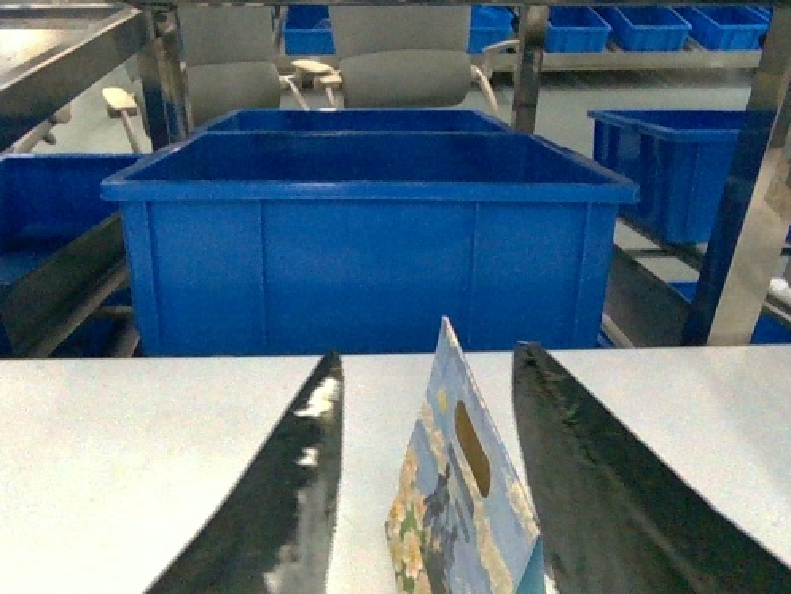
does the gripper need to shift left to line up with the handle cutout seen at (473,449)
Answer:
No
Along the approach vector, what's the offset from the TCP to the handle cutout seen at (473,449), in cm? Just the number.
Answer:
11.6
